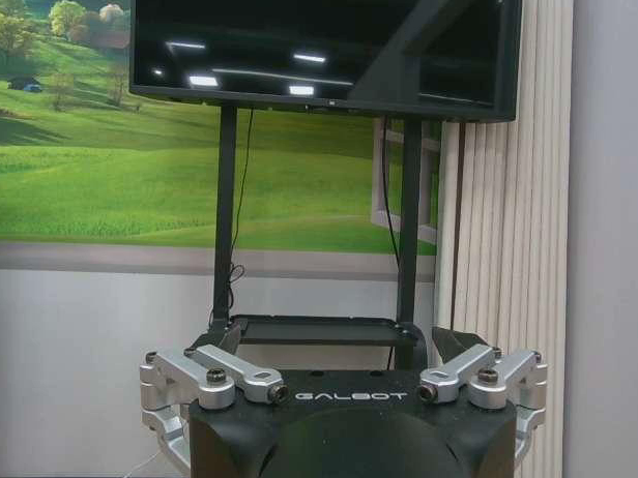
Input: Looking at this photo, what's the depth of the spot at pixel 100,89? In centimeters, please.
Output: 119.3 cm
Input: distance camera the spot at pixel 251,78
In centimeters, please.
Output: 97.1 cm
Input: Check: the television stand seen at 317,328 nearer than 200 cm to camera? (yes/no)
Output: yes
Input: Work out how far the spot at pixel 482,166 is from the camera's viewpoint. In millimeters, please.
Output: 1130 mm
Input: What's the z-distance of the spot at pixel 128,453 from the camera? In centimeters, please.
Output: 122.0 cm
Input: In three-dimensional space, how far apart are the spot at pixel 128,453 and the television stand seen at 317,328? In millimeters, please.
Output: 733 mm
